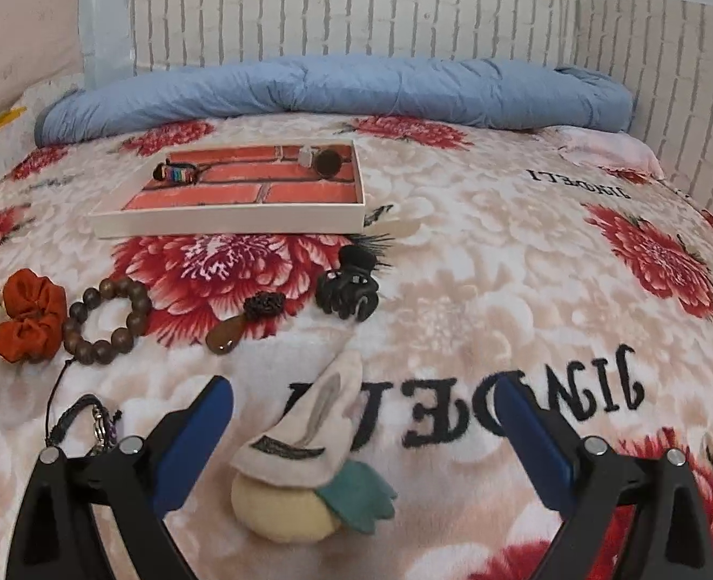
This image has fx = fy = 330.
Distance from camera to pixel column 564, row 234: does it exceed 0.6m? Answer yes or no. No.
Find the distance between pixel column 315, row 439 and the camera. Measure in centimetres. 15.0cm.
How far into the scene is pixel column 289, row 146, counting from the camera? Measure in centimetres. 49.2cm.
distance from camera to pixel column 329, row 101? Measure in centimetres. 73.8cm.
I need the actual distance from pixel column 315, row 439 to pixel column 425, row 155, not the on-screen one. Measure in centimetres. 47.6cm.
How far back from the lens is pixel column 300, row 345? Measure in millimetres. 229mm.
